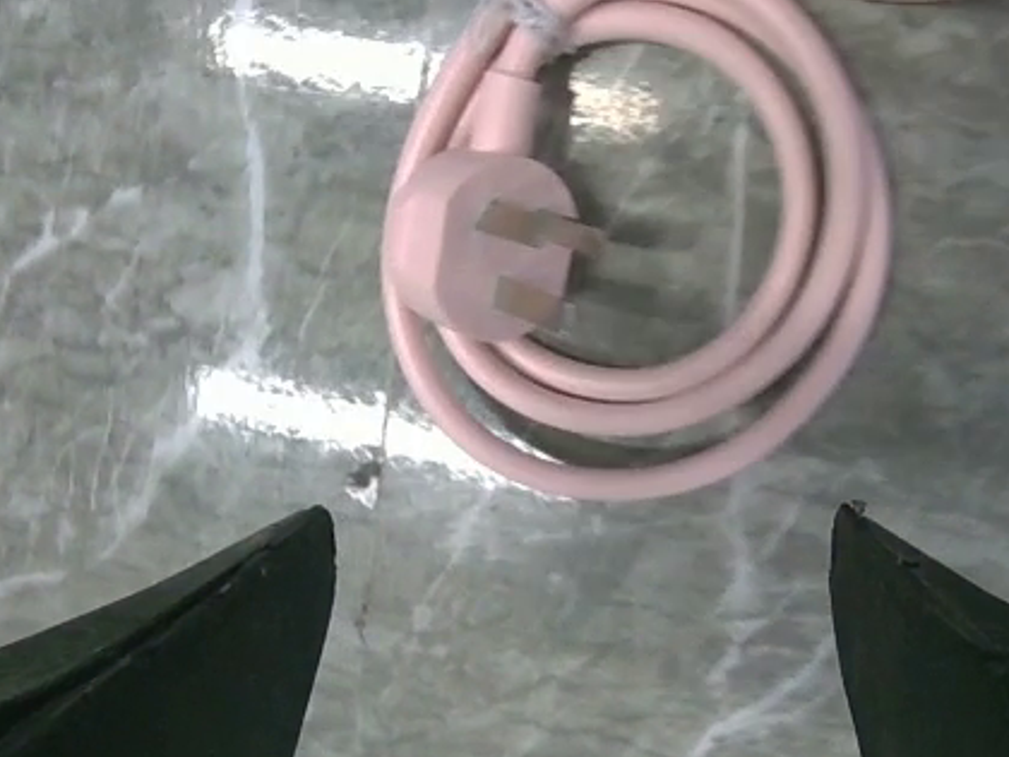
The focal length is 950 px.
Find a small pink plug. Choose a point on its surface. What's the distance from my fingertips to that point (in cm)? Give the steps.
Where the fingertips would meet: pixel (575, 535), depth ≈ 14.9 cm
Small pink plug: pixel (481, 236), depth ≈ 17.6 cm
Ahead = object depth - fingertip depth = 17.6 - 14.9 = 2.7 cm
Right of the fingertips ≈ -1.8 cm
Down from the fingertips ≈ -5.2 cm
Distance = sqrt(ahead^2 + right^2 + down^2) = sqrt(2.7^2 + (-1.8)^2 + (-5.2)^2) = 6.1 cm
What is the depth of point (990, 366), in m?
0.196
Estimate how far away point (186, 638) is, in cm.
9.9
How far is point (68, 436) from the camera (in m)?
0.239
